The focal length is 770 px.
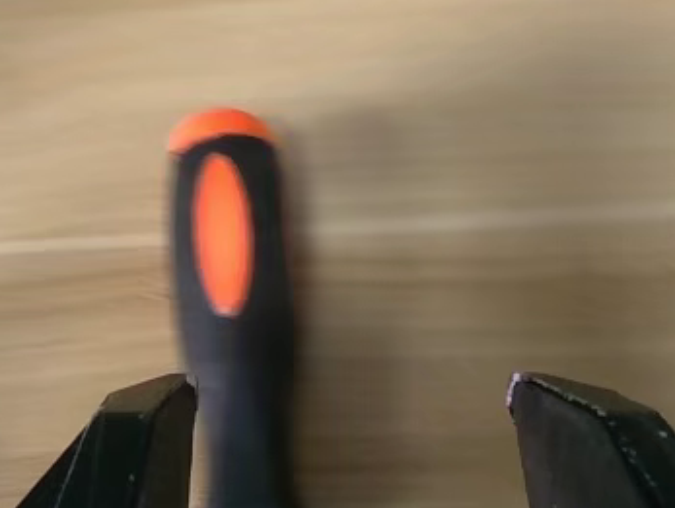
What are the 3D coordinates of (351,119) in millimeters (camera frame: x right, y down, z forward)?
(3, -31, 183)

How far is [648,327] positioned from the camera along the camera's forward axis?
0.15m

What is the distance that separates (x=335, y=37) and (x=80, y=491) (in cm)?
14.7

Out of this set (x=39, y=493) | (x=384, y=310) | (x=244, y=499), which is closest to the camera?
(x=39, y=493)

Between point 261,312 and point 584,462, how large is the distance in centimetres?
7.5

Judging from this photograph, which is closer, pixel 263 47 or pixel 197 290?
pixel 197 290

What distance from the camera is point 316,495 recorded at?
0.15 meters

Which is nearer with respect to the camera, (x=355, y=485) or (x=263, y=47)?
(x=355, y=485)

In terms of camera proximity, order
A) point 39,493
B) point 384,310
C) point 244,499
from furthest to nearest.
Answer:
point 384,310 > point 244,499 > point 39,493

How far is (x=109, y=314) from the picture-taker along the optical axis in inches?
6.66

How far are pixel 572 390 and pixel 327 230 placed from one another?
3.47 inches

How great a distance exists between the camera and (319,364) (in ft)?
0.53

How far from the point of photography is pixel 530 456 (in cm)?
10.4

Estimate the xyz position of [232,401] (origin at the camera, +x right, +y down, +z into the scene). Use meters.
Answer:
(-0.019, 0.027, 0.138)

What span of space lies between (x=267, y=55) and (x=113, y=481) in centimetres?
14.2

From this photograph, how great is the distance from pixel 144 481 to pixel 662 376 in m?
0.11

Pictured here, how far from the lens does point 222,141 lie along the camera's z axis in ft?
0.51

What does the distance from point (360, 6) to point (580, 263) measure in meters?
0.09

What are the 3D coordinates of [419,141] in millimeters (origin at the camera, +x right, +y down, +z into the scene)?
(18, -25, 179)

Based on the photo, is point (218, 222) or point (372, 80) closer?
point (218, 222)

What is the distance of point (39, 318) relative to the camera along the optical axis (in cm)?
17.0

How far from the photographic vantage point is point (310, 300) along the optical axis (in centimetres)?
16.7

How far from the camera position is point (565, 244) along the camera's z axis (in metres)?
0.16
